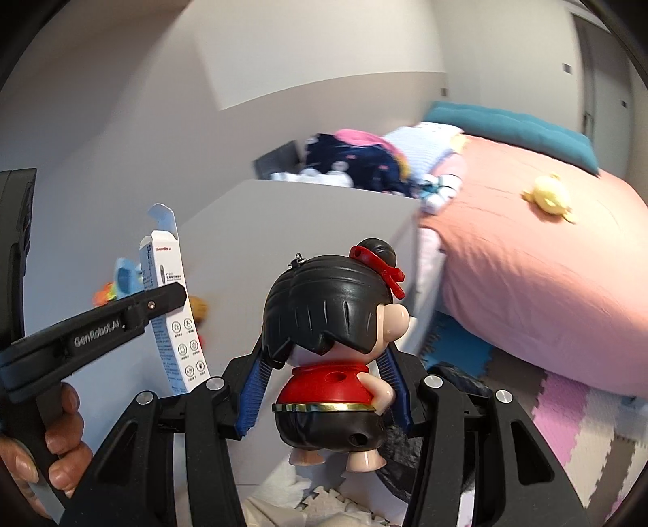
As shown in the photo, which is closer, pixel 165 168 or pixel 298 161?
pixel 165 168

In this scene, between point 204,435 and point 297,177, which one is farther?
point 297,177

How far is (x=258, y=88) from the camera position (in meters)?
0.550

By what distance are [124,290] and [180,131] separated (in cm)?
38.3

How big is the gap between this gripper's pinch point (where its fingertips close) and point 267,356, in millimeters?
39

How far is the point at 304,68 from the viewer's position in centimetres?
62.7

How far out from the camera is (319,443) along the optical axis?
7.0cm

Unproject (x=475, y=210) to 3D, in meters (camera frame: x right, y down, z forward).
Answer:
(0.540, -0.224, 0.747)

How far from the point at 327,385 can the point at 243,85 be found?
73.6 cm

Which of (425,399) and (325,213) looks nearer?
(425,399)

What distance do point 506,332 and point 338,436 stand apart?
0.908 meters

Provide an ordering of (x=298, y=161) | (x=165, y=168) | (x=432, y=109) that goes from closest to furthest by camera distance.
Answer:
(x=165, y=168) → (x=298, y=161) → (x=432, y=109)

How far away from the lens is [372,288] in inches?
3.86

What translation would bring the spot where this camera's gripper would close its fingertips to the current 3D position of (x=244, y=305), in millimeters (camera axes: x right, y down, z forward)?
(-100, 3, 170)

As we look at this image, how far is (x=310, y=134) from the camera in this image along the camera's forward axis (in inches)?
30.05

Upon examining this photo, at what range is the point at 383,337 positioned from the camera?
0.314 feet

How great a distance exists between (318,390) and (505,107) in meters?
2.873

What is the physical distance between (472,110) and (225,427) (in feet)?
6.738

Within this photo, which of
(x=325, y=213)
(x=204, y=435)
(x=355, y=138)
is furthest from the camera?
(x=355, y=138)

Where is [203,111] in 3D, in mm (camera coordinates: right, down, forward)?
(-297, -401, 471)

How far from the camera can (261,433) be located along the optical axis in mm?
182

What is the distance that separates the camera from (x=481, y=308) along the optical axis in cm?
71.9

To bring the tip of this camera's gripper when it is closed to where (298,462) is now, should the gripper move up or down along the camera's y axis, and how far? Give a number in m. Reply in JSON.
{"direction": "down", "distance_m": 0.037}

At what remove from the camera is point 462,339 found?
90.4 cm

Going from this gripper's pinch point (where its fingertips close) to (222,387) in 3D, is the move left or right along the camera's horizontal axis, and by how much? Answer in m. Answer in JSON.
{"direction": "left", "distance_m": 0.035}

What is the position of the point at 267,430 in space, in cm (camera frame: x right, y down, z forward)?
(-4.9, 13.8, 18.4)

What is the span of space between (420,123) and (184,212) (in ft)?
5.339
